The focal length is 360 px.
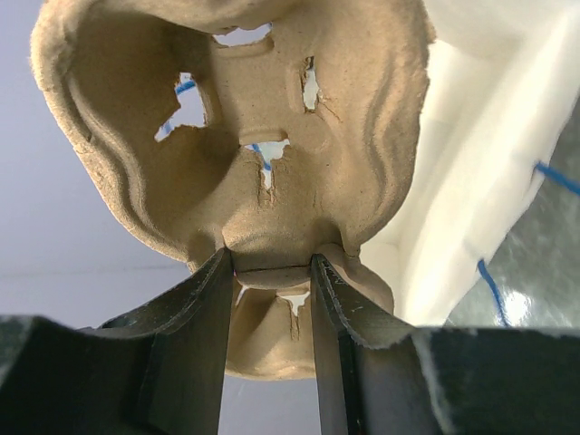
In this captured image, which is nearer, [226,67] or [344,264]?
[226,67]

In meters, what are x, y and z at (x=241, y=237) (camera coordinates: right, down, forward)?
(-0.018, 0.007, 0.134)

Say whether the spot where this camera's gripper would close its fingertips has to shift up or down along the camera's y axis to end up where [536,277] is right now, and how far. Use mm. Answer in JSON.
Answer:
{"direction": "down", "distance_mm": 49}

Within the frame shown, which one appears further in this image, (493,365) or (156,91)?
(156,91)

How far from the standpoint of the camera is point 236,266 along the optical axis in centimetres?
13.9

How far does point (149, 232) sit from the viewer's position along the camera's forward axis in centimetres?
12.8

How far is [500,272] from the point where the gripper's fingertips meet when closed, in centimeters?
38.7

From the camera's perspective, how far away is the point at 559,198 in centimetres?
38.8

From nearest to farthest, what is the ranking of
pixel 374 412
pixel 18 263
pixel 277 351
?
pixel 374 412 → pixel 277 351 → pixel 18 263

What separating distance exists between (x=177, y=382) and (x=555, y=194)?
0.46 m

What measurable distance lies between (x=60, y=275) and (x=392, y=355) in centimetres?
76.4

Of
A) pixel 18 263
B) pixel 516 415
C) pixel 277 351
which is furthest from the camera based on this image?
pixel 18 263

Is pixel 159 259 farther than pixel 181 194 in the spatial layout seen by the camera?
Yes

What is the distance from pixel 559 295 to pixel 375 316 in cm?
41.4

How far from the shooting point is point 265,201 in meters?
0.13

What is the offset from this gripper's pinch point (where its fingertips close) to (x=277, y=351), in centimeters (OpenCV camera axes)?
(0.0, 4.7, 2.4)

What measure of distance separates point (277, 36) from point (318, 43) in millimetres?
13

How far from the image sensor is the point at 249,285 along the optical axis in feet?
0.47

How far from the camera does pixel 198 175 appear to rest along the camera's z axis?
13.5cm

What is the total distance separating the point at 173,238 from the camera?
0.436 ft

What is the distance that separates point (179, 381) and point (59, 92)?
0.08m

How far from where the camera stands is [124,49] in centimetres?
10.3

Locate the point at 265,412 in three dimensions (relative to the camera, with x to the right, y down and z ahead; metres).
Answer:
(-0.033, 0.276, 0.503)

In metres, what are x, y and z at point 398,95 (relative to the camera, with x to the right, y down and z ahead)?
(0.030, -0.033, 0.095)

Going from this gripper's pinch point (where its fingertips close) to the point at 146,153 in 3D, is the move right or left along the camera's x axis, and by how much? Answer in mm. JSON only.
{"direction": "left", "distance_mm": 42}

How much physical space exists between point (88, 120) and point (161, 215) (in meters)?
0.04

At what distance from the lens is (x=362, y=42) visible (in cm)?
9.3
